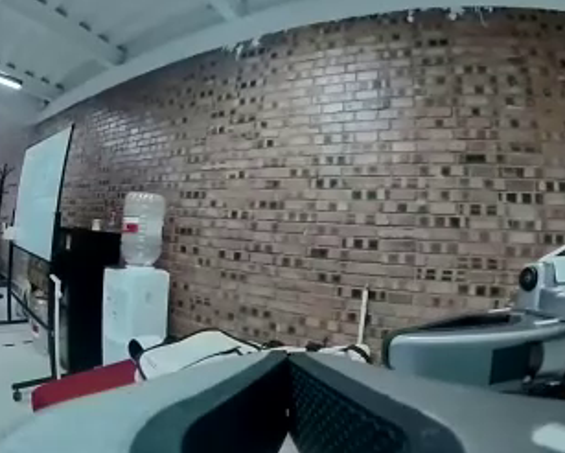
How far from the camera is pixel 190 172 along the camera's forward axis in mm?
1749

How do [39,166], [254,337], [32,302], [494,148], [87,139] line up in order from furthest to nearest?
[87,139]
[32,302]
[39,166]
[254,337]
[494,148]

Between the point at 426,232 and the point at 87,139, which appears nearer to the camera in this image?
the point at 426,232

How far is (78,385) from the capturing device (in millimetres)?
470

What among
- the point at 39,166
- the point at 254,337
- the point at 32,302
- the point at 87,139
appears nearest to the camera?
the point at 254,337

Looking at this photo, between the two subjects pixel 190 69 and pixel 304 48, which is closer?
pixel 304 48

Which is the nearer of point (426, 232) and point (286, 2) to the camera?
point (426, 232)

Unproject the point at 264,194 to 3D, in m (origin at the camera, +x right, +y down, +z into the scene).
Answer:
(-0.102, -0.179, 1.524)

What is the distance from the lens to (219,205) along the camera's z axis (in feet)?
5.364

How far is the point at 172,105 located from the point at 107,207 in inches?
39.25

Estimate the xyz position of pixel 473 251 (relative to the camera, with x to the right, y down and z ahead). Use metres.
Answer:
(0.849, 0.115, 1.094)

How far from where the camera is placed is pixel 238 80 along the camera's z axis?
5.462 feet

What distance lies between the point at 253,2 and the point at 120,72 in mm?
1457

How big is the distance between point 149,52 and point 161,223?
1688mm

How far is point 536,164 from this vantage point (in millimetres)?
991

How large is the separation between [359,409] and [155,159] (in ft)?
6.989

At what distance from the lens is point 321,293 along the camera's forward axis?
136.0 centimetres

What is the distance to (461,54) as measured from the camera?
3.757ft

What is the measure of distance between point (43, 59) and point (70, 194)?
1736 mm

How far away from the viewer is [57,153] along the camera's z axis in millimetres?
1487

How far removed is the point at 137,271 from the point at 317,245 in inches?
39.76

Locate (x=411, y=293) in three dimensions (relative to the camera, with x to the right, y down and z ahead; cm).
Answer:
(58.8, 31.0, 119.0)

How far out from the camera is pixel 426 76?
1.216 m
